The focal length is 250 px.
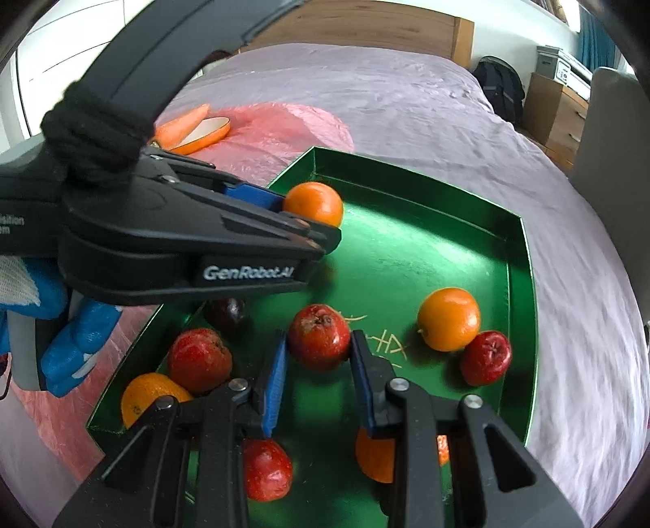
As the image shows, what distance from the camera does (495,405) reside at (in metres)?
0.11

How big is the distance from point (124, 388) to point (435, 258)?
0.23 meters

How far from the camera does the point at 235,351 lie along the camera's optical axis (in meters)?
0.14

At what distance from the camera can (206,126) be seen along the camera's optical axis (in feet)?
1.23

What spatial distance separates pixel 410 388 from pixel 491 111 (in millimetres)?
1129

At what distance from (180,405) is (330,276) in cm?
12.4

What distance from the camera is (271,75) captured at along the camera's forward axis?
27.54 inches

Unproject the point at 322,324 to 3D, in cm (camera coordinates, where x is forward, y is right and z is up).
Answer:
(11.1, 0.2, -2.4)

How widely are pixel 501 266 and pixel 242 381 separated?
0.698 ft

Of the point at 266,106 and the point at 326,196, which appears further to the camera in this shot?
the point at 266,106

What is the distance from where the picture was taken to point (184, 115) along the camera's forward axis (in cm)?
35.2

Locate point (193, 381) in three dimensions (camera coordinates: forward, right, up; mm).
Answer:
(106, -62, -55)

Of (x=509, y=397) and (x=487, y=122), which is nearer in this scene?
(x=509, y=397)

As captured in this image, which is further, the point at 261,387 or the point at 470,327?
the point at 470,327

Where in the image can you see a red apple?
(319,336)

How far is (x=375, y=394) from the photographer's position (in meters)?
0.07

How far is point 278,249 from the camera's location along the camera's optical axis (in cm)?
7.6

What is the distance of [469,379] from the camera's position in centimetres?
11.4
